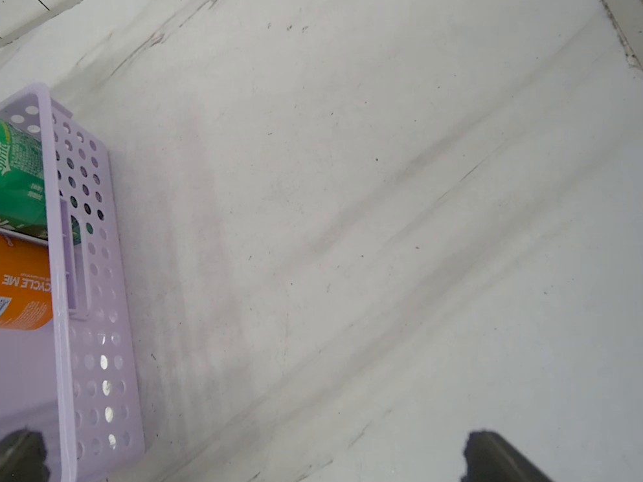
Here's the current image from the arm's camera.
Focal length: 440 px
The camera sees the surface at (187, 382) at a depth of 29.5 cm.
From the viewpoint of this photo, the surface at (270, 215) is 30.6 cm away.
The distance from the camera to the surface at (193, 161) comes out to 33.0 cm.
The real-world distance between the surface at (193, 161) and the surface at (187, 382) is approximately 15.3 cm.
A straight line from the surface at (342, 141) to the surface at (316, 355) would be 13.5 cm long.
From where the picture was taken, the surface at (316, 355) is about 27.9 cm away.
